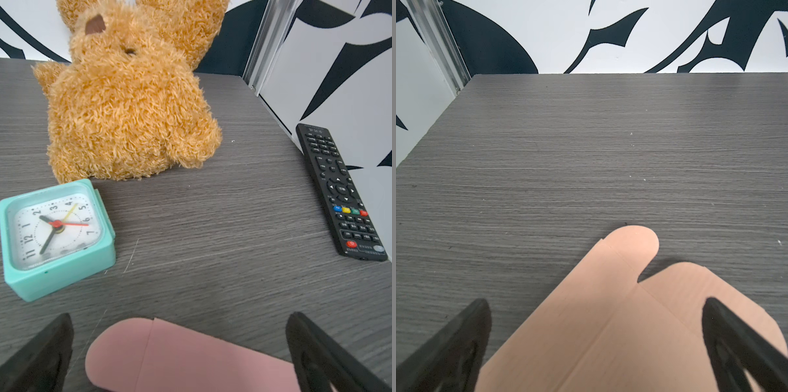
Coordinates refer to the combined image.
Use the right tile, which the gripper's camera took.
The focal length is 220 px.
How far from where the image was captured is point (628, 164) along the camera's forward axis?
0.245m

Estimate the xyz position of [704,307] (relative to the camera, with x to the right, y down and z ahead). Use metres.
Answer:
(0.045, 0.041, 0.088)

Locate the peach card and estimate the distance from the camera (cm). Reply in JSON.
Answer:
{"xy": [611, 322], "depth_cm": 15.4}

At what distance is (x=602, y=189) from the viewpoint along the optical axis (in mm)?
224

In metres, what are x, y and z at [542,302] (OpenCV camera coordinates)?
(-0.036, 0.072, 0.162)

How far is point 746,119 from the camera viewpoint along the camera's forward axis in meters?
0.282

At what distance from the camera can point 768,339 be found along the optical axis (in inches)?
5.38

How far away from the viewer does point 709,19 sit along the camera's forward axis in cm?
34.2

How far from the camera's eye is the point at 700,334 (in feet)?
0.482

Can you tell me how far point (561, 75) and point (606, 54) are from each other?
90 mm

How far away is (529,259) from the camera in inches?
7.25

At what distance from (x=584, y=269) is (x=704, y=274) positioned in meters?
0.088

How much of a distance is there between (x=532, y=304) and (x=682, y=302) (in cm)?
10.7

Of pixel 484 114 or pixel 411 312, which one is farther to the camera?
pixel 484 114

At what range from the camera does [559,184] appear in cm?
23.2

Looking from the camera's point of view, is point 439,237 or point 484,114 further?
point 484,114

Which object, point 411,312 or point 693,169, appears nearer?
point 411,312

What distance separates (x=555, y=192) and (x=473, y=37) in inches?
13.98
